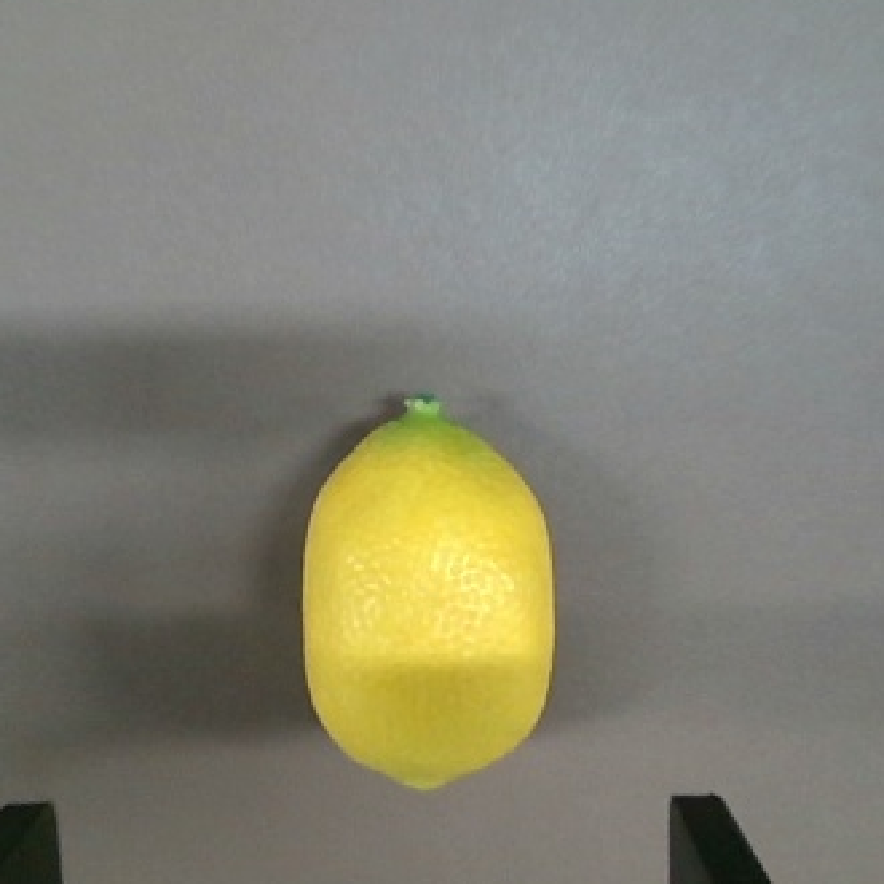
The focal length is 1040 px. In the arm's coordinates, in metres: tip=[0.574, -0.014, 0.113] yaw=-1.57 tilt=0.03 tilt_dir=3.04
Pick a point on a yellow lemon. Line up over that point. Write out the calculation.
Yellow lemon: pixel (424, 550)
Spot straight below the gripper: (382, 675)
Offset right in the image ~ 0.009 m
Offset up in the image ~ 0.027 m
Image right, in the arm's axes = (cos(yaw), sin(yaw)) = (cos(-1.57), sin(-1.57)) = (0.001, -1.000)
Image up, in the arm's axes = (-sin(yaw), cos(yaw)) = (1.000, 0.001)
Move = offset right * image right + offset up * image up = 0.009 * (0.001, -1.000) + 0.027 * (1.000, 0.001) = (0.027, -0.009) m
New position = tip + move = (0.574, -0.014) + (0.027, -0.009) = (0.601, -0.023) m
Length of the move = sqrt(0.027**2 + (-0.009)**2) = 0.028 m
Lined up already (within 0.02 m)? 0.028 >= 0.02, so no
